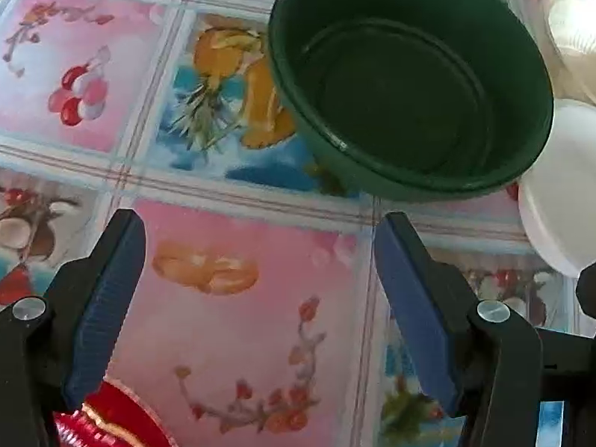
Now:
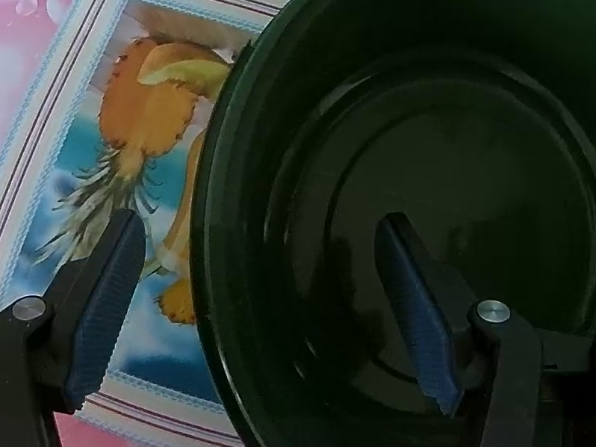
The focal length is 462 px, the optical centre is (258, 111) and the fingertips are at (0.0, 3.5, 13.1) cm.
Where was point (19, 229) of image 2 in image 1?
[155, 119]
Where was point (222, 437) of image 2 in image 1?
[287, 206]
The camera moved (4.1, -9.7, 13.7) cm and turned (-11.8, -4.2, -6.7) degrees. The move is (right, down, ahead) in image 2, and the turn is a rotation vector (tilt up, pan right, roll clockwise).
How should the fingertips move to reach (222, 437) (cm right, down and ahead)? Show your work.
In image 1: (287, 206)
Lens distortion: too large to triangulate
Depth by eye ≈ 11.6 cm
Right of the camera ≈ -1.1 cm
Down from the camera ≈ 10.1 cm
Offset = (right, down, depth) − fingertips = (-1.1, 10.1, 11.6) − (0.0, 3.5, 13.1) = (-1.1, 6.6, -1.5) cm
Would the fingertips close on that exact spot? no
